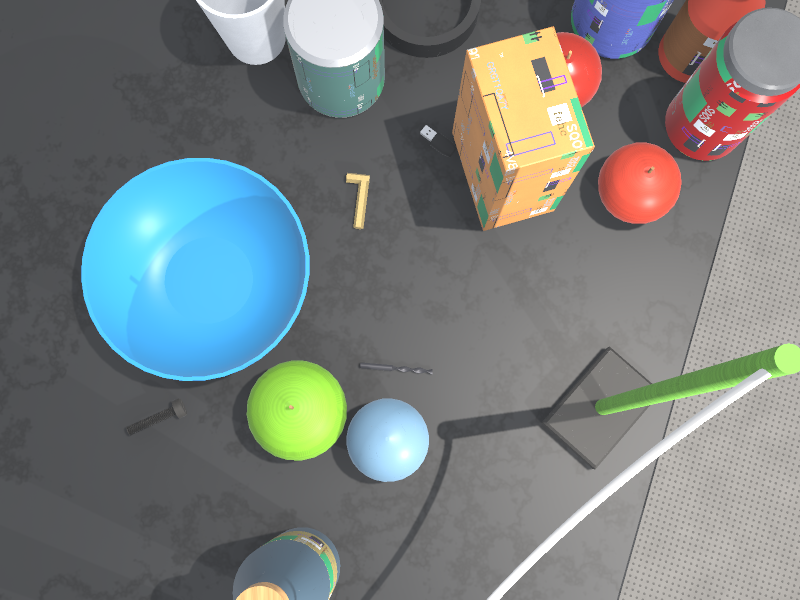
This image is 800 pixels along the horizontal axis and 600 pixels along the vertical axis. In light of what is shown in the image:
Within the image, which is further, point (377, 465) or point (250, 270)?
point (250, 270)

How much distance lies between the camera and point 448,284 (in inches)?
30.13

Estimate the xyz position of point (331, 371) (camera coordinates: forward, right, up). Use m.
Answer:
(0.753, -0.055, -0.058)

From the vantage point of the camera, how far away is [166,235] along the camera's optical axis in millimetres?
762

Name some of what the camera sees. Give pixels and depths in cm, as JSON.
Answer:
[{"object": "hex key", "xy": [360, 197], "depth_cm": 77.0}, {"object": "bolt", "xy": [159, 417], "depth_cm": 73.5}]

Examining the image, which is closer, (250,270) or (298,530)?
(298,530)

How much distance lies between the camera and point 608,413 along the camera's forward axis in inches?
27.99

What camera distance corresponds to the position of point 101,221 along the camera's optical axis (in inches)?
28.30

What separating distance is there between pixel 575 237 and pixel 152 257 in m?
0.346

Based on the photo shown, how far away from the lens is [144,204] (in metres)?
0.743

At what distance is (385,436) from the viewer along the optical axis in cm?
68.2

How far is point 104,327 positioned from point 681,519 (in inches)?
49.36

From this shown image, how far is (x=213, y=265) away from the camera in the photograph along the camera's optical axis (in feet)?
2.503

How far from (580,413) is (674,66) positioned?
0.987 feet

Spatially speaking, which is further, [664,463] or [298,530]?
[664,463]

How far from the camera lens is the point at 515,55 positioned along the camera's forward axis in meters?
0.627

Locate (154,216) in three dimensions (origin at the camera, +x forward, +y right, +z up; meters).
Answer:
(0.752, -0.197, 0.067)

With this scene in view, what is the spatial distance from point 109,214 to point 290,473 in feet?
0.807
